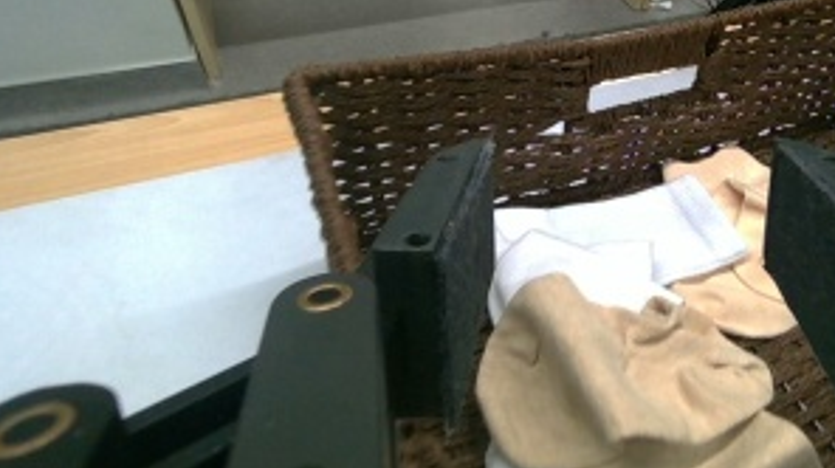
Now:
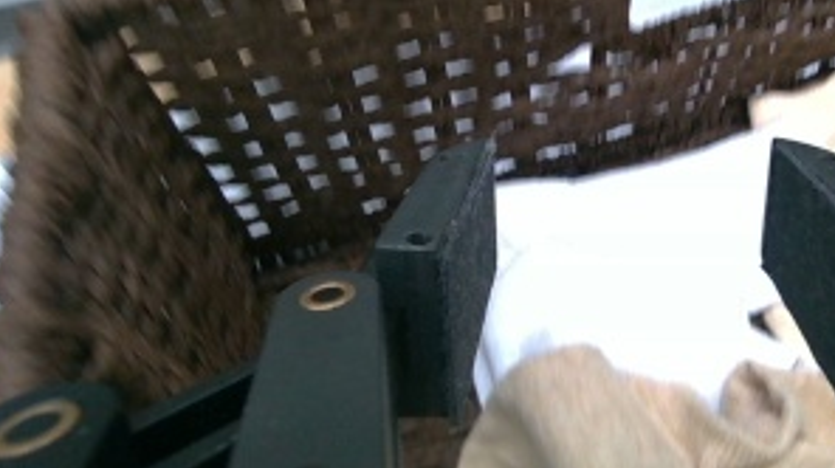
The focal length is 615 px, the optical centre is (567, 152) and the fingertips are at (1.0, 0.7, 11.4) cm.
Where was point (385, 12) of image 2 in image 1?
[452, 94]
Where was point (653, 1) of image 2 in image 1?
[602, 97]
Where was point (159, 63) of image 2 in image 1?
[332, 113]
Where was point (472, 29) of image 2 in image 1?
[497, 107]
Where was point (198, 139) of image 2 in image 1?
[336, 160]
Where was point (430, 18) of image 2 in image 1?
[476, 99]
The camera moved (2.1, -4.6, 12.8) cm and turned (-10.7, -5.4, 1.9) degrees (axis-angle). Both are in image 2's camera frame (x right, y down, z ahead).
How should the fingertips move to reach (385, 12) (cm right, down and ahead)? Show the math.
In image 1: (452, 94)
Lens distortion: small
Corrected for the turn = (452, 94) rotated by (10.7, 5.4, -1.9) degrees = (504, -21)
Shift in x = 504 − 385 = 119 px
Pixels from centre = 504 − 567 = -63 px
Depth = (focal length × move right − pixels from centre × move ahead) / shift = (615 × 2.1 − (-63) × 12.8) / 119 = (1291.5 − (-806.4)) / 119 = 2097.9 / 119 = 17.6 cm
Right of the camera = (x − centre x) × depth / focal length = (385 − 567) × 17.6 / 615 = -5.2 cm
Down from the camera = (y − centre y) × depth / focal length = (12 − 152) × 17.6 / 615 = -4.0 cm
From the fingertips = (right, down, depth) − fingertips = (-5.2, -4.0, 17.6) − (1.0, 0.7, 11.4) = (-6.2, -4.7, 6.2) cm
If I closed now, would that point be between the fingertips? no
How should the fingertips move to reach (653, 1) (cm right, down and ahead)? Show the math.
In image 1: (602, 97)
Lens distortion: small
Corrected for the turn = (602, 97) rotated by (10.7, 5.4, -1.9) degrees = (659, -26)
Shift in y = -26 − 1 = -27 px
Pixels from centre = -26 − 152 = -178 px
Depth = (focal length × move down − pixels from centre × move ahead) / shift = (615 × (-4.6) − (-178) × 12.8) / (-27) = (-2829 − (-2278.4)) / (-27) = -550.6 / (-27) = 20.4 cm
Right of the camera = (x − centre x) × depth / focal length = (653 − 567) × 20.4 / 615 = 2.9 cm
Down from the camera = (y − centre y) × depth / focal length = (1 − 152) × 20.4 / 615 = -5.0 cm
From the fingertips = (right, down, depth) − fingertips = (2.9, -5.0, 20.4) − (1.0, 0.7, 11.4) = (1.9, -5.7, 9.0) cm
If I closed now, would that point be between the fingertips? no
